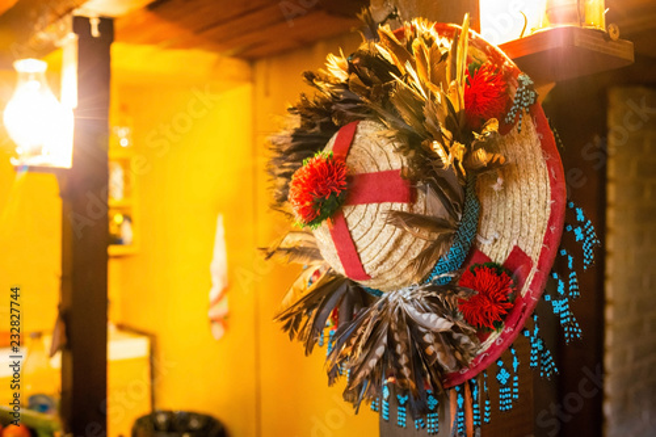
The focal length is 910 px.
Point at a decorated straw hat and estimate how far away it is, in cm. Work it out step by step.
Position in the image: (417, 213)
Endpoints: (402, 402), (433, 24)
Size in pixels = sqrt((433 - 402)^2 + (402 - 24)^2) = 379 px
Physical size ≈ 38.6 cm
Depth = focal length * physical size / size in pixels = 910 * 38.6 / 379 = 92.7 cm
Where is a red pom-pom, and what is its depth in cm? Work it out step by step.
Position in the image: (318, 189)
Endpoints: (301, 225), (332, 156)
Size in pixels = sqrt((332 - 301)^2 + (225 - 156)^2) = 76 px
Physical size ≈ 7.8 cm
Depth = focal length * physical size / size in pixels = 910 * 7.8 / 76 = 93.4 cm
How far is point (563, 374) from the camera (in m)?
1.282
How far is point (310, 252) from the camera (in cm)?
108.9
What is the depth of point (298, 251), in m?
1.093
